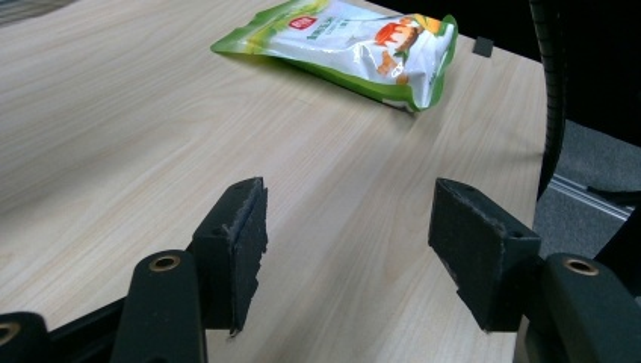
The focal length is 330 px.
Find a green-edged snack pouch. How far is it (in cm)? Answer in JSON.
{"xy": [381, 55], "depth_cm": 27.1}
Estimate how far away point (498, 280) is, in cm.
7.2
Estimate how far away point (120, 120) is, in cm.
23.5
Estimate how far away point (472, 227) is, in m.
0.082
